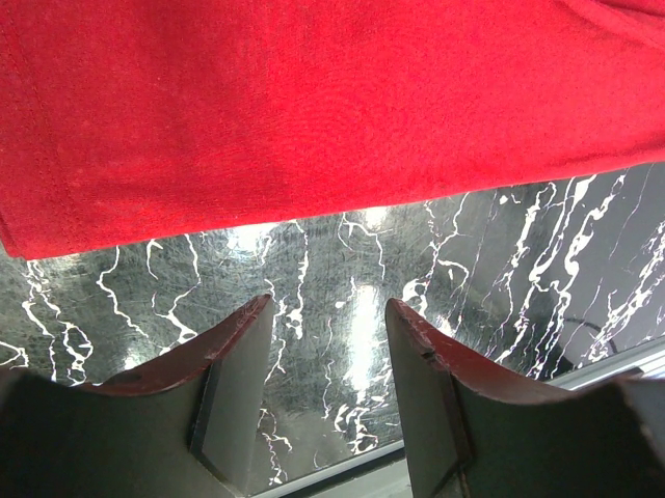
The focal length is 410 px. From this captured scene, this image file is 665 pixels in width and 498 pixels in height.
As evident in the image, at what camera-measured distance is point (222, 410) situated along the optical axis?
84 mm

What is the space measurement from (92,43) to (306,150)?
9.9 cm

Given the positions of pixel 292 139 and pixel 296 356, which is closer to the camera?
pixel 292 139

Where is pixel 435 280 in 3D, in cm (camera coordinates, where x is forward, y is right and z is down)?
(30.2, 7.6, 2.1)

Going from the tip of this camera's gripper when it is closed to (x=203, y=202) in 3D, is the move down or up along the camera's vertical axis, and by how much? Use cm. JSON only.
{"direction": "up", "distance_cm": 4.4}

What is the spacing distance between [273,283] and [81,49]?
146mm

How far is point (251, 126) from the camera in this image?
7.49 inches

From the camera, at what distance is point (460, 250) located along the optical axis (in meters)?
0.29

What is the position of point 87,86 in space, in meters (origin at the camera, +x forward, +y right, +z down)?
(0.157, -0.096, -0.065)

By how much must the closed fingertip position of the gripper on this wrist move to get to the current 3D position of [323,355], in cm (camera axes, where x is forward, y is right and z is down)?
(14.6, -0.6, 5.6)

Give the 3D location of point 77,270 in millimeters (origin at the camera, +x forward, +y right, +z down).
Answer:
(193, -123, 8)

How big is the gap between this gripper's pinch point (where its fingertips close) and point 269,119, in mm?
97

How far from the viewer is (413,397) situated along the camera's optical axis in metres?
0.10

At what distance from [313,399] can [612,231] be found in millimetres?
305

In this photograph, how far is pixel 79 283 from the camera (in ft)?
0.65

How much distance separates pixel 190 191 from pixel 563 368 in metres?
0.48

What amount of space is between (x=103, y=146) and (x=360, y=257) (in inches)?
6.04

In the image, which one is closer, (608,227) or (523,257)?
(523,257)

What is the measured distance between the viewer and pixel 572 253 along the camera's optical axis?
1.169ft

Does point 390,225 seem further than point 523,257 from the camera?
No

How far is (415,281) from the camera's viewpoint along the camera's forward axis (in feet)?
0.96

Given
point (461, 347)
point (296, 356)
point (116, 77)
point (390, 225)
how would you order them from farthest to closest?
point (296, 356) → point (390, 225) → point (116, 77) → point (461, 347)

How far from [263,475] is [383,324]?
174 mm

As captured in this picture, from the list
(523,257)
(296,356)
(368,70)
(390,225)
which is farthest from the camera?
(523,257)

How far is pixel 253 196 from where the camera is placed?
8.21 inches

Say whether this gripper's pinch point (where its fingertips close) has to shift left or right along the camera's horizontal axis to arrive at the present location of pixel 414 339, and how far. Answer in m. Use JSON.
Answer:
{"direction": "right", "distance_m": 0.021}

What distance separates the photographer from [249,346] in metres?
0.11
